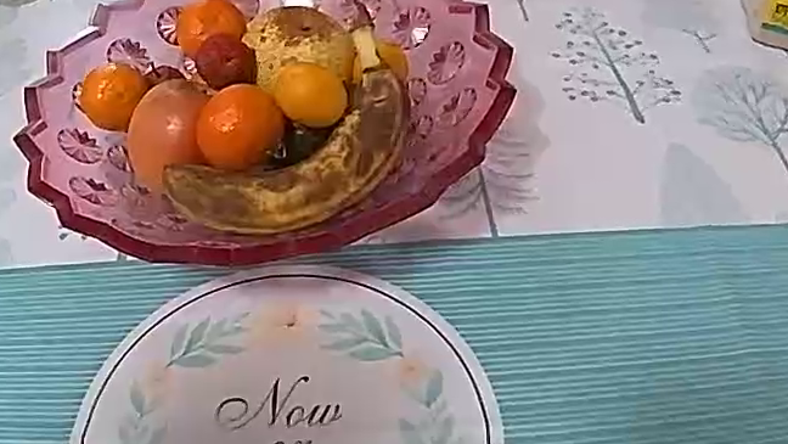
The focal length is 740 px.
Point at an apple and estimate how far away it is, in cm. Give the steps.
Position in the image: (165, 125)
Edges: (157, 190), (171, 79)
Span in the image = sqrt((171 - 157)**2 + (190 - 79)**2) = 112 px
Physical span ~ 6.2 cm
Depth = focal length * physical span / span in the image = 740 * 6.2 / 112 = 41.0 cm
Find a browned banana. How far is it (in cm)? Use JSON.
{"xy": [285, 187], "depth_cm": 36.7}
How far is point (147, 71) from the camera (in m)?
0.468
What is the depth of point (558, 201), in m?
0.405
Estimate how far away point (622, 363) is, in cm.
34.1
